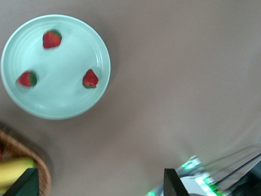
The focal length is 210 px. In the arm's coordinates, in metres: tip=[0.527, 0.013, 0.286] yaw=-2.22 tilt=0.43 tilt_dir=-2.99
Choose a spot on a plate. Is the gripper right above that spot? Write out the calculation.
Plate: at (62, 98)
Spot straight below the gripper: (64, 72)
Offset right in the picture ≈ -0.009 m
Offset up in the picture ≈ -0.054 m
Picture right, in the arm's axes = (cos(yaw), sin(yaw)) = (cos(-2.22), sin(-2.22)) = (-0.605, -0.797)
Picture up, in the arm's axes = (-sin(yaw), cos(yaw)) = (0.797, -0.605)
Move = offset right × picture right + offset up × picture up = -0.009 × (-0.605, -0.797) + (-0.054) × (0.797, -0.605) = (-0.038, 0.040) m
Goal = tip + move = (0.527, 0.013) + (-0.038, 0.040) = (0.489, 0.053) m
Distance to move = √((-0.038)² + 0.040²) = 0.055 m
Lined up (within 0.02 m)? 0.055 ≥ 0.02, so no
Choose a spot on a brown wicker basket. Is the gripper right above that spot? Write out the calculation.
Brown wicker basket: at (27, 147)
Spot straight below the gripper: (64, 72)
Offset right in the picture ≈ -0.092 m
Offset up in the picture ≈ -0.142 m
Picture right, in the arm's axes = (cos(yaw), sin(yaw)) = (cos(-2.22), sin(-2.22)) = (-0.605, -0.797)
Picture up, in the arm's axes = (-sin(yaw), cos(yaw)) = (0.797, -0.605)
Move = offset right × picture right + offset up × picture up = -0.092 × (-0.605, -0.797) + (-0.142) × (0.797, -0.605) = (-0.058, 0.159) m
Goal = tip + move = (0.527, 0.013) + (-0.058, 0.159) = (0.469, 0.172) m
Distance to move = √((-0.058)² + 0.159²) = 0.169 m
Lined up (within 0.02 m)? 0.169 ≥ 0.02, so no
